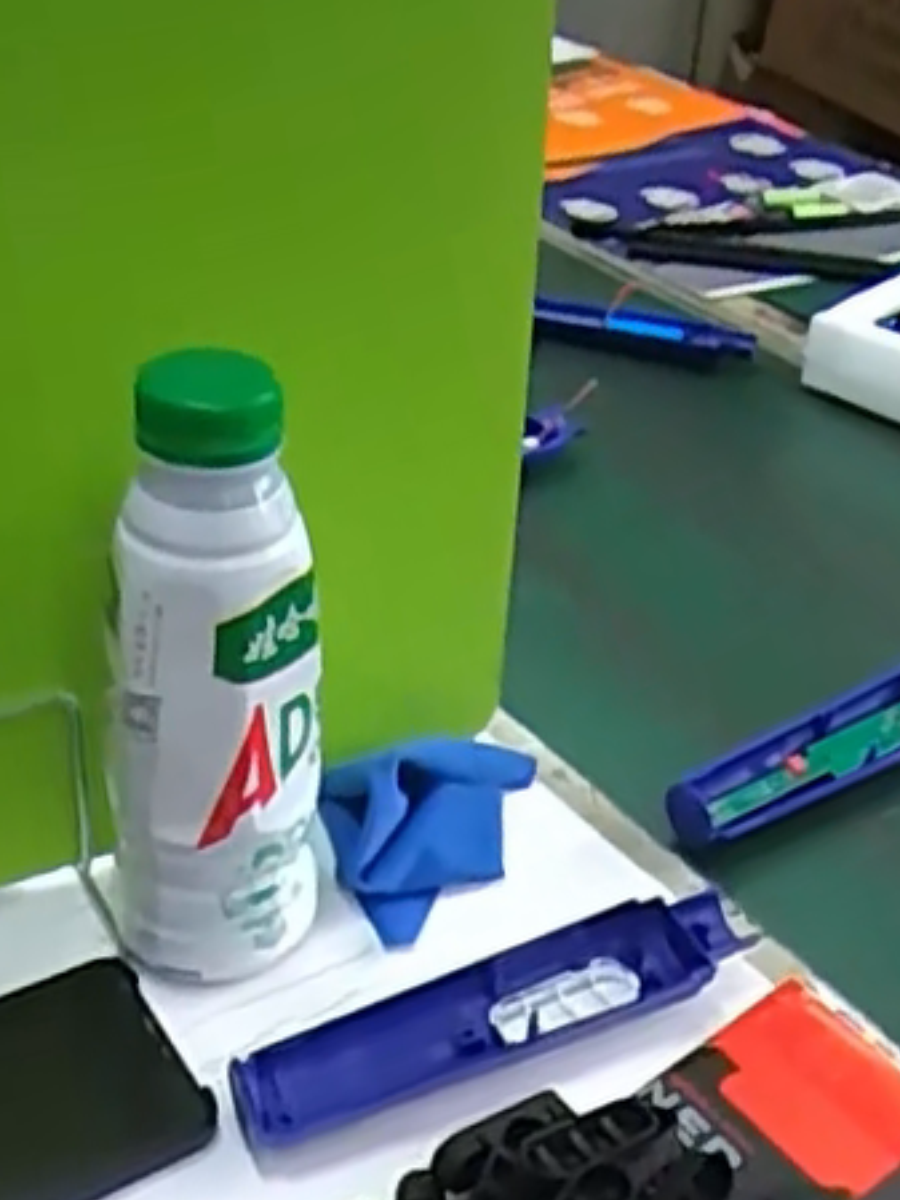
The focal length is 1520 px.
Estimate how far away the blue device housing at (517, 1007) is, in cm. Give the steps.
Edge pixels: (238, 1117), (728, 922)
True size ≈ 16.4 cm
Size in pixels = √((728 - 238)² + (1117 - 922)²) = 527 px
Distance = focal length · true size / size in pixels = 1520 · 16.4 / 527 = 47.3 cm
